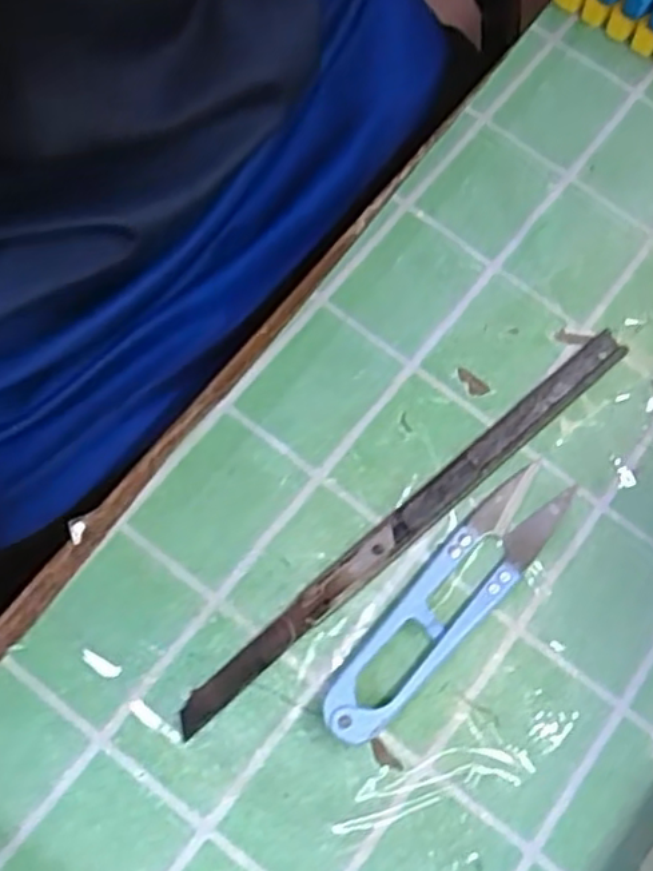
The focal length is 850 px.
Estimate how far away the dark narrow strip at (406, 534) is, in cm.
26.5
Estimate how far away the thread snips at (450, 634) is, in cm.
25.6
